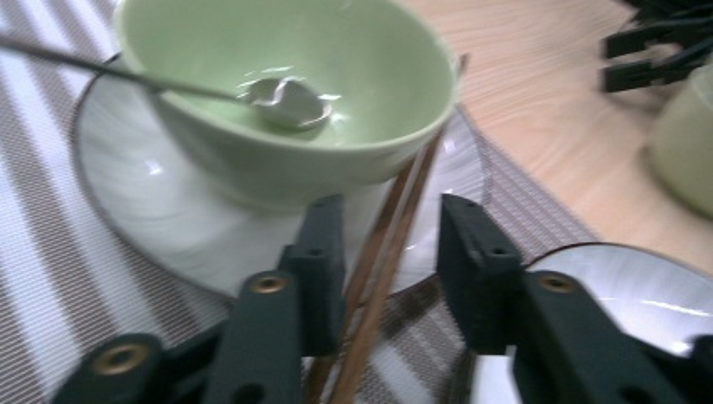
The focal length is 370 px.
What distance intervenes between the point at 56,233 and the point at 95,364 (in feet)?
0.39

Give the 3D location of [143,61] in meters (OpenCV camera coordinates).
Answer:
(-0.072, -0.047, 0.121)

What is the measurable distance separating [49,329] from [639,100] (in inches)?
18.70

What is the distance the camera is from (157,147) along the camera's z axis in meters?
0.17

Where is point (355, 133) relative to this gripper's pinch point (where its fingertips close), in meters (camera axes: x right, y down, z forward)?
(-0.010, -0.043, 0.080)

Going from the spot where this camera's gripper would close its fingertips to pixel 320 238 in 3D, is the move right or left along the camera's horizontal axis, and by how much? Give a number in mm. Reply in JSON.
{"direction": "left", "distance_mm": 18}

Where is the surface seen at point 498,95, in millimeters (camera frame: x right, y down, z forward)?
(114, -86, 293)

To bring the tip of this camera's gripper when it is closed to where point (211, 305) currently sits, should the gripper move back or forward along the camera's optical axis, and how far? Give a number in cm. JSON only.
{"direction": "forward", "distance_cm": 2.7}

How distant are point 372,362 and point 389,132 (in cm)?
10.4

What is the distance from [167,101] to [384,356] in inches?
4.67

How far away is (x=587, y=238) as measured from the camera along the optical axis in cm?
21.7

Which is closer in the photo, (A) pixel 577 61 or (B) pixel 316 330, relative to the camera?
(B) pixel 316 330

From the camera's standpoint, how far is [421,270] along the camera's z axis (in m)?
0.14

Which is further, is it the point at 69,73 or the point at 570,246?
the point at 69,73

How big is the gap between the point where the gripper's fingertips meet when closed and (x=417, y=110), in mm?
71

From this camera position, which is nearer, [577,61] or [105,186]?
[105,186]

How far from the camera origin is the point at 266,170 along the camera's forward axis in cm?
11.0

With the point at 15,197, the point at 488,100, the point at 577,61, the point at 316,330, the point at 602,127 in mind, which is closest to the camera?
the point at 316,330

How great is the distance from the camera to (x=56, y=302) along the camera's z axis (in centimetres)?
12.8

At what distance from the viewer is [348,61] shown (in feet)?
0.63

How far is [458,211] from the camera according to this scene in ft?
0.30

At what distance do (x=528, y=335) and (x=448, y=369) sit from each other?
94 millimetres

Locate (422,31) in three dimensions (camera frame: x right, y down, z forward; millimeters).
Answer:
(30, -77, 164)

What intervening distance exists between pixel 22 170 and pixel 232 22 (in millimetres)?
110

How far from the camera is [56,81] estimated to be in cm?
18.8

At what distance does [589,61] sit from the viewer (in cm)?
38.5

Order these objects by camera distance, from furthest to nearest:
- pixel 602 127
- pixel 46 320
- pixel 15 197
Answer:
pixel 602 127, pixel 15 197, pixel 46 320
